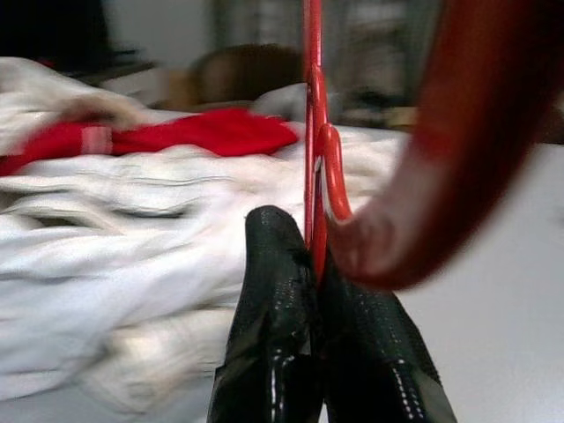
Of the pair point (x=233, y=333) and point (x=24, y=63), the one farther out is point (x=24, y=63).
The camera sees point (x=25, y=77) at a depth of 36.2 cm.
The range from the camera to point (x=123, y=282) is 20.8 cm.
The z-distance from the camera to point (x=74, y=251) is 21.7 cm.
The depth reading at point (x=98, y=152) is 33.1 cm.
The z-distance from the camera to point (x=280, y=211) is 8.7 cm.
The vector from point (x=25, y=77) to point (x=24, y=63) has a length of 2.0 cm.
